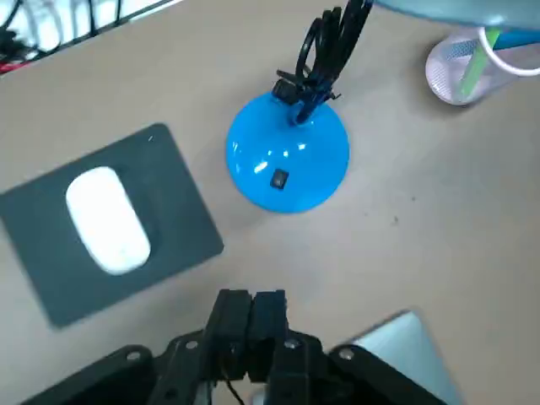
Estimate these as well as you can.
1. I'd like the distance from the camera to the pink cup seen at (468,64).
1: 0.33 m
2: 0.17 m
1: 0.33 m
2. How much jaw opening does the white mouse seen at (109,230) require?
1: 0.06 m
2: 0.03 m
1: 0.06 m
3. Please report the distance between the lens and the white mouse seen at (109,230).
1: 0.34 m
2: 0.09 m
3: 0.18 m
4: 0.05 m
1: 0.34 m
4. How far does the white mouse seen at (109,230) sit from the pink cup seen at (468,64)?
1: 0.41 m
2: 0.61 m
1: 0.41 m
5. Give me the range from the camera to the small black switch seen at (278,180).
1: 0.54 m
2: 0.36 m
2: 0.36 m
